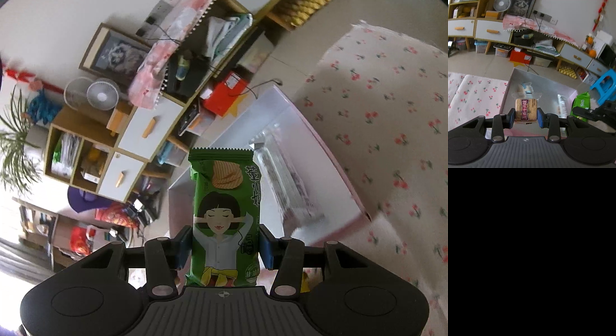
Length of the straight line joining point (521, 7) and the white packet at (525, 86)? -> About 39.2 inches.
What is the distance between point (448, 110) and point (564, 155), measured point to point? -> About 9.6 inches.
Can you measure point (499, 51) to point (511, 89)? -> About 31.5 inches.
